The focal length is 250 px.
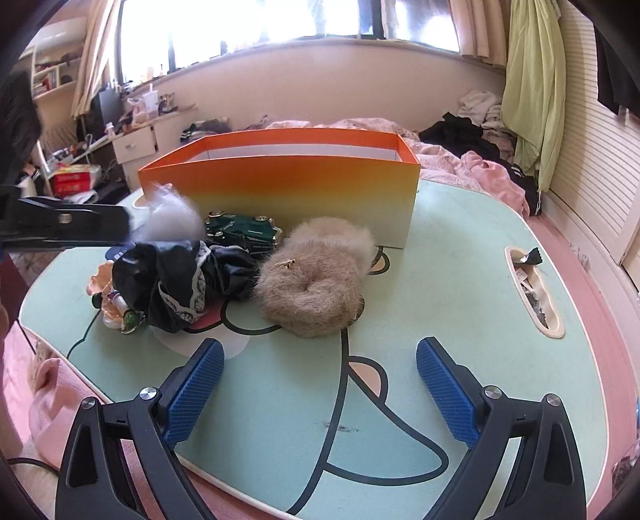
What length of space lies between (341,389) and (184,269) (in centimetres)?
9.6

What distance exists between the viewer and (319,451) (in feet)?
0.27

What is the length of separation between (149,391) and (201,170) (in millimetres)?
152

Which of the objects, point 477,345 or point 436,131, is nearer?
point 477,345

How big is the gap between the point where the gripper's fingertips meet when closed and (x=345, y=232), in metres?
0.06

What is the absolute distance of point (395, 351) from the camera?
0.12 meters

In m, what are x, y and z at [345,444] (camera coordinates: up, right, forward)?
(-0.072, 0.009, 0.084)

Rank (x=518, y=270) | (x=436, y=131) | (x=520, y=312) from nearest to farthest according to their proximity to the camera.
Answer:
(x=520, y=312) → (x=518, y=270) → (x=436, y=131)

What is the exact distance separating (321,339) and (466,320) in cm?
8.8

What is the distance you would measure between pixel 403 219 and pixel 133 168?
144.0cm

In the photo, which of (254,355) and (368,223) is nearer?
(254,355)

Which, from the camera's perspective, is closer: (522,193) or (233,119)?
(522,193)

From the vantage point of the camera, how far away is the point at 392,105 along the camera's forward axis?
3.537 ft

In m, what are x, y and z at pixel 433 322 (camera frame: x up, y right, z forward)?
(-0.029, 0.064, 0.131)

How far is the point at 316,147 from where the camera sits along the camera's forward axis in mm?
250

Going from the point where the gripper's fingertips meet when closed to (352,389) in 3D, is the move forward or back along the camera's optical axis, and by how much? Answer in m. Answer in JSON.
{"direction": "back", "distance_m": 0.025}

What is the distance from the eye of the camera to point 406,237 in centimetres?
17.6

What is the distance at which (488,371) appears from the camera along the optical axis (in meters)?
0.10

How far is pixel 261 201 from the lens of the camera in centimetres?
17.1

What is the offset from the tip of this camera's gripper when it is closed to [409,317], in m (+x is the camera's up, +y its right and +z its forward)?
(0.010, 0.049, 0.005)

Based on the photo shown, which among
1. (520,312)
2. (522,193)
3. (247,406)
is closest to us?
(247,406)

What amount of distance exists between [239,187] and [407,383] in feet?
0.54

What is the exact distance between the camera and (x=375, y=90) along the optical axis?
3.375 ft

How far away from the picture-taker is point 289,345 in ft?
0.40

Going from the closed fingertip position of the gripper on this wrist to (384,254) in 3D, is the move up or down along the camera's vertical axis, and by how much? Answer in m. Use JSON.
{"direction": "up", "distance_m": 0.050}

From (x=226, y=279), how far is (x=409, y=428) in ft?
0.40

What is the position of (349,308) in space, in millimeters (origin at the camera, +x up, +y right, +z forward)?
(-18, 13, 118)
